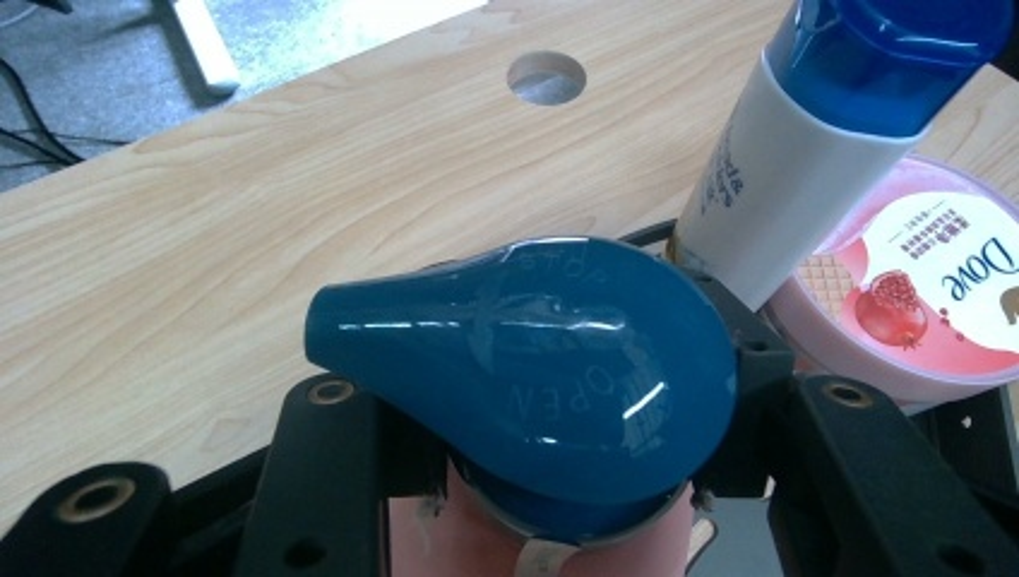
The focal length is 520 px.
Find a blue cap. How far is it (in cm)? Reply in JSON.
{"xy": [871, 58], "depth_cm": 9.6}
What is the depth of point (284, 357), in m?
0.240
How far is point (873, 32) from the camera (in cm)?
9.4
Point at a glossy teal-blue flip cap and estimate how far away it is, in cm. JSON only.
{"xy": [546, 344], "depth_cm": 6.9}
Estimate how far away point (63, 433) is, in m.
0.223
